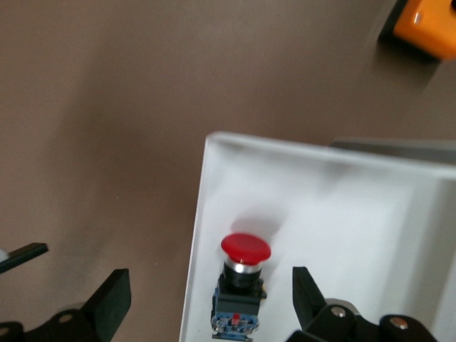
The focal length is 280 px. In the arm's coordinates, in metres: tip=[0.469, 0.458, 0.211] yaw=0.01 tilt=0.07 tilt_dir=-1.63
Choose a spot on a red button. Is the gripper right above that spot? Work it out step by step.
Red button: pixel (241, 281)
Spot straight below the gripper: (215, 233)
Offset right in the picture: about 0.019 m
Offset up in the picture: about -0.031 m
Picture right, in the arm's axes = (cos(yaw), sin(yaw)) = (cos(0.01), sin(0.01)) = (1.000, 0.010)
Picture up, in the arm's axes = (-sin(yaw), cos(yaw)) = (-0.010, 1.000)
Move = offset right * picture right + offset up * picture up = 0.019 * (1.000, 0.010) + (-0.031) * (-0.010, 1.000) = (0.019, -0.031) m
New position = tip + move = (0.469, 0.458) + (0.019, -0.031) = (0.488, 0.427) m
Length of the move = sqrt(0.019^2 + (-0.031)^2) = 0.036 m
Lined up (within 0.02 m)? 0.036 >= 0.02, so no
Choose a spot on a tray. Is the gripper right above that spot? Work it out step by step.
Tray: pixel (335, 214)
Spot straight below the gripper: (215, 233)
Offset right in the picture: about 0.095 m
Offset up in the picture: about 0.014 m
Picture right, in the arm's axes = (cos(yaw), sin(yaw)) = (cos(0.01), sin(0.01)) = (1.000, 0.010)
Picture up, in the arm's axes = (-sin(yaw), cos(yaw)) = (-0.010, 1.000)
Move = offset right * picture right + offset up * picture up = 0.095 * (1.000, 0.010) + 0.014 * (-0.010, 1.000) = (0.095, 0.015) m
New position = tip + move = (0.469, 0.458) + (0.095, 0.015) = (0.564, 0.473) m
Length of the move = sqrt(0.095^2 + 0.015^2) = 0.096 m
Lined up (within 0.02 m)? 0.096 >= 0.02, so no
